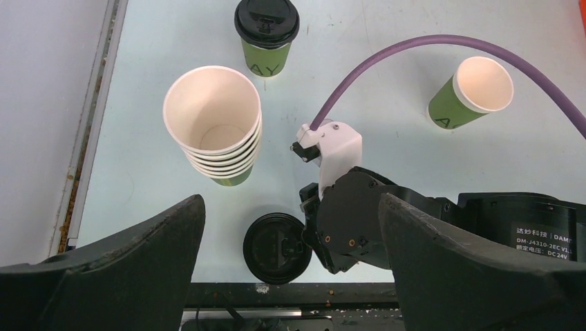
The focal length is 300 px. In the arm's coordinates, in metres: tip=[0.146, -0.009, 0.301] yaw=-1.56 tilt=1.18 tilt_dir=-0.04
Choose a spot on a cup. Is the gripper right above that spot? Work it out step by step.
Cup: pixel (455, 100)
Where the gripper would land: (270, 236)
Offset right in the image ≈ 0.267 m
Offset up in the image ≈ 0.194 m
Image right, in the arm's axes = (cos(yaw), sin(yaw)) = (cos(-1.56), sin(-1.56)) = (0.011, -1.000)
Image up, in the arm's axes = (-sin(yaw), cos(yaw)) = (1.000, 0.011)
Move = offset right × image right + offset up × image up = 0.267 × (0.011, -1.000) + 0.194 × (1.000, 0.011) = (0.197, -0.265) m
Target = tip + move = (0.146, -0.009) + (0.197, -0.265) = (0.343, -0.274) m
Distance to move = √(0.197² + (-0.265)²) = 0.330 m
Lined up (within 0.02 m)? 0.330 ≥ 0.02, so no
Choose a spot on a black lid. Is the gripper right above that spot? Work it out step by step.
Black lid: pixel (277, 253)
Where the gripper would land: (270, 236)
Offset right in the image ≈ 0.011 m
Offset up in the image ≈ -0.022 m
Image right, in the arm's axes = (cos(yaw), sin(yaw)) = (cos(-1.56), sin(-1.56)) = (0.011, -1.000)
Image up, in the arm's axes = (-sin(yaw), cos(yaw)) = (1.000, 0.011)
Move = offset right × image right + offset up × image up = 0.011 × (0.011, -1.000) + (-0.022) × (1.000, 0.011) = (-0.022, -0.011) m
Target = tip + move = (0.146, -0.009) + (-0.022, -0.011) = (0.124, -0.020) m
Distance to move = √((-0.022)² + (-0.011)²) = 0.025 m
Lined up (within 0.02 m)? 0.025 ≥ 0.02, so no
